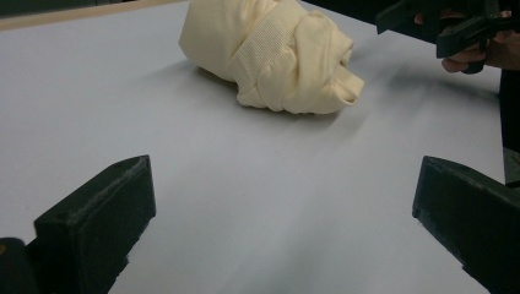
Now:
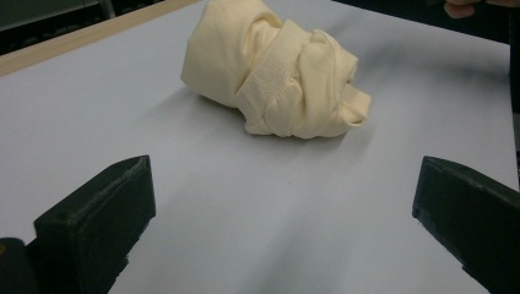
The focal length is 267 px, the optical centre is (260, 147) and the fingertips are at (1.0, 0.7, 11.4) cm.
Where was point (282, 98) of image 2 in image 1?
[276, 65]
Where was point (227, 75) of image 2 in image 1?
[225, 39]
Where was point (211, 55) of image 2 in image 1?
[211, 19]
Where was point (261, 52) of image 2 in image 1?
[260, 18]
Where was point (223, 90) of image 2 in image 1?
[220, 55]
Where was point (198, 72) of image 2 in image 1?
[196, 37]
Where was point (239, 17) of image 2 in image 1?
out of view
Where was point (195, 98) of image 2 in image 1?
[192, 71]
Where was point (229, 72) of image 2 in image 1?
[227, 37]
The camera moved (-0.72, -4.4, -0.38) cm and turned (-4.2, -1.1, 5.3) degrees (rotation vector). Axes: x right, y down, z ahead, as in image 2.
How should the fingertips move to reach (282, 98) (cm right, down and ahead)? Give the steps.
In image 1: (276, 65)
Lens distortion: small
Corrected for the turn = (276, 65) rotated by (4.2, 1.1, -5.3) degrees = (273, 42)
Parallax in y = 42 - 98 = -56 px
Pixels from centre = 42 - 147 = -105 px
Depth = (focal length * move down - pixels from centre * move ahead) / parallax = (267 * (-4.4) - (-105) * (-0.38)) / (-56) = (-1174.8 - 39.9) / (-56) = -1214.7 / (-56) = 21.7 cm
Right of the camera = (x - centre x) * depth / focal length = (282 - 260) * 21.7 / 267 = 1.8 cm
Down from the camera = (y - centre y) * depth / focal length = (98 - 147) * 21.7 / 267 = -4.0 cm
Offset = (right, down, depth) - fingertips = (1.8, -4.0, 21.7) - (1.0, 0.7, 11.4) = (0.8, -4.7, 10.3) cm
Between the fingers? no
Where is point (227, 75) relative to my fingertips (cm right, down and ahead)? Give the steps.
In image 1: (225, 39)
Lens distortion: small
Corrected for the turn = (225, 39) rotated by (4.2, 1.1, -5.3) degrees = (218, 19)
Parallax in y = 19 - 75 = -56 px
Pixels from centre = 19 - 147 = -128 px
Depth = (focal length * move down - pixels from centre * move ahead) / parallax = (267 * (-4.4) - (-128) * (-0.38)) / (-56) = (-1174.8 - 48.64) / (-56) = -1223.44 / (-56) = 21.8 cm
Right of the camera = (x - centre x) * depth / focal length = (227 - 260) * 21.8 / 267 = -2.7 cm
Down from the camera = (y - centre y) * depth / focal length = (75 - 147) * 21.8 / 267 = -5.9 cm
Offset = (right, down, depth) - fingertips = (-2.7, -5.9, 21.8) - (1.0, 0.7, 11.4) = (-3.7, -6.6, 10.4) cm
Between the fingers? no
